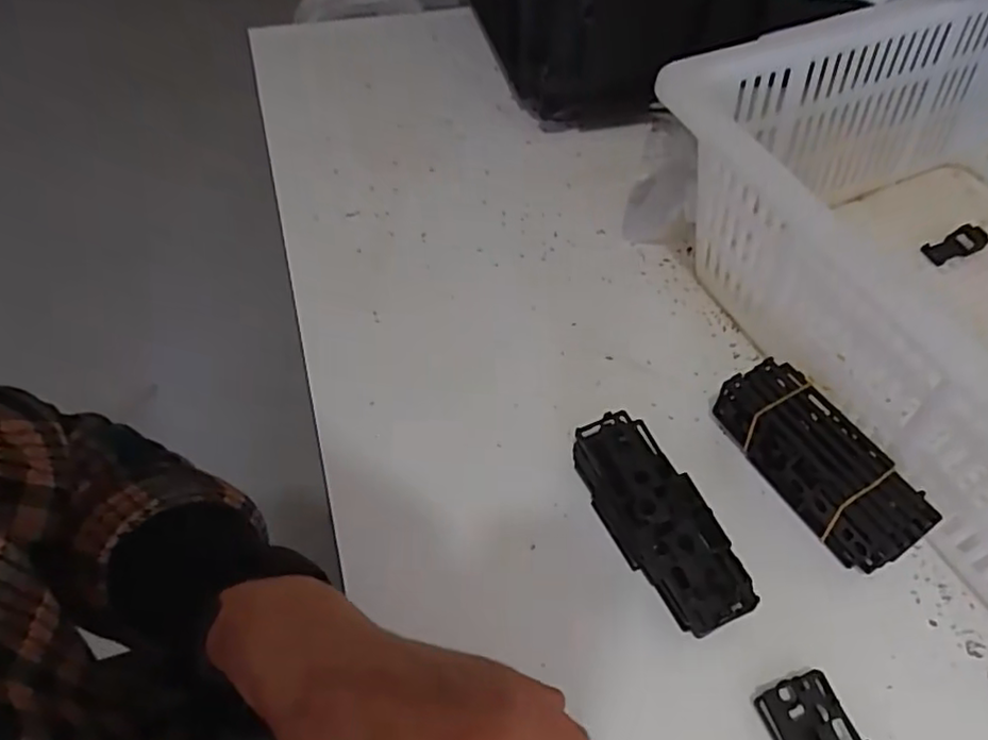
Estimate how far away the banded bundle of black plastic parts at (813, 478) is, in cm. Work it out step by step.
Opposite edges: (734, 375), (904, 552)
Physical size ≈ 14.1 cm
Apparent size = √((904 − 734)² + (552 − 375)²) = 245 px
Focal length ≈ 680 px
Distance from the camera = focal length × physical size ÷ apparent size = 680 × 14.1 ÷ 245 = 39.1 cm
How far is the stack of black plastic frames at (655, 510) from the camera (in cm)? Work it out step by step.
Opposite edges: (598, 419), (726, 624)
Physical size ≈ 13.2 cm
Apparent size = √((726 − 598)² + (624 − 419)²) = 242 px
Distance from the camera = focal length × physical size ÷ apparent size = 680 × 13.2 ÷ 242 = 37.1 cm
